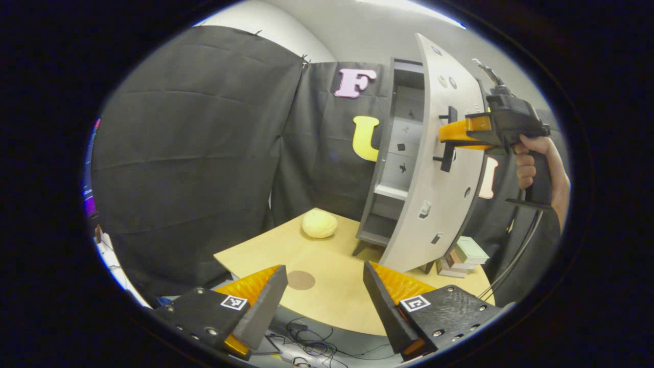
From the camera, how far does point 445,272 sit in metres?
0.467

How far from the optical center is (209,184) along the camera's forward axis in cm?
73.9

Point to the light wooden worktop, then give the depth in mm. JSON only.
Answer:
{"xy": [337, 296], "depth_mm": 411}

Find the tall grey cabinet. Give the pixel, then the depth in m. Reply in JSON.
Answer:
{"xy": [398, 153], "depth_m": 0.758}

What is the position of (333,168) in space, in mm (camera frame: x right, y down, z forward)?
(48, -132, 1048)

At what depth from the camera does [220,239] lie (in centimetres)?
85.2

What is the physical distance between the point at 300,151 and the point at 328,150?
208 mm

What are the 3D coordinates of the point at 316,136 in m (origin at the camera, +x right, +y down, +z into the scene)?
(-0.068, -0.391, 1.060)

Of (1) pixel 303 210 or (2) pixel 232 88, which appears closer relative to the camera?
(2) pixel 232 88

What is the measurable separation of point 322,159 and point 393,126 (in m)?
0.517

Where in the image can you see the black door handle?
(447, 159)

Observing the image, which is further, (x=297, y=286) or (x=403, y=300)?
(x=297, y=286)

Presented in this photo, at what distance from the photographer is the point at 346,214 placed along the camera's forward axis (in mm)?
1079

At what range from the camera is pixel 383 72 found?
2.688 ft

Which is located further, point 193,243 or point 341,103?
point 341,103

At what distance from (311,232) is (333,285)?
323mm

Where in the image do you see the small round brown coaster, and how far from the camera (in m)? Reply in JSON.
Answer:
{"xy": [300, 280], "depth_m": 0.460}

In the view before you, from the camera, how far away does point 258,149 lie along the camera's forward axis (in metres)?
0.970

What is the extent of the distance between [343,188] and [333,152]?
0.274 meters

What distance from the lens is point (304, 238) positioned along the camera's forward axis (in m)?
0.742

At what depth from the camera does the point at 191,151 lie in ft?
1.955
